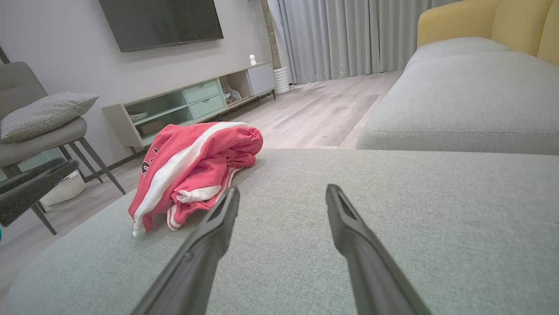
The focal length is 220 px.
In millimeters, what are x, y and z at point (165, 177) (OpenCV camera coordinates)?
(-157, 3, 294)

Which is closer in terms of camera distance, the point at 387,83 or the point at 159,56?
the point at 159,56

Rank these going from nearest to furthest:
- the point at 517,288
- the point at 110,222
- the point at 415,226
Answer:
1. the point at 517,288
2. the point at 415,226
3. the point at 110,222

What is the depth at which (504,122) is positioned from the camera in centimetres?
42.0

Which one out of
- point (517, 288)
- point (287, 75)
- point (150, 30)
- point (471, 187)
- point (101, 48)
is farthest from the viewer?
point (287, 75)

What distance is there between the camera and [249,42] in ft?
9.859

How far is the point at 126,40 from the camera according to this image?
1780 millimetres

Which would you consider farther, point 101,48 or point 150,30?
point 150,30

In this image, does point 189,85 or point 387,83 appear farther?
point 387,83

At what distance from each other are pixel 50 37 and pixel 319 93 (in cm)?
251.1

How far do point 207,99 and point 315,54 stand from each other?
87.77 inches

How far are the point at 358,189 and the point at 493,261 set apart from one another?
0.138 m

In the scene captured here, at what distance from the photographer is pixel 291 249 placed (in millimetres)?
213

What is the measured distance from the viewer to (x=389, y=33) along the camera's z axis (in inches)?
112.91

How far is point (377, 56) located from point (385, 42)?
19.8 centimetres

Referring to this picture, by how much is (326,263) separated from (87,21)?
8.097 feet

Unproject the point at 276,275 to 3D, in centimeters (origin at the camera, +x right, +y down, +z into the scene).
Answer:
(-0.3, 9.1, 19.4)

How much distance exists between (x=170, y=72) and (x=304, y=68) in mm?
2312

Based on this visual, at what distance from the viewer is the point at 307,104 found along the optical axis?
7.732 ft

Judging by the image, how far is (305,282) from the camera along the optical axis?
182 mm

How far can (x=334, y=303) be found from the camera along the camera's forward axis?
16.2 cm

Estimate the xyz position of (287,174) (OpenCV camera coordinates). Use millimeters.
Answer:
(12, -1, 348)

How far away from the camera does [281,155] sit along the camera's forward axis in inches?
17.47
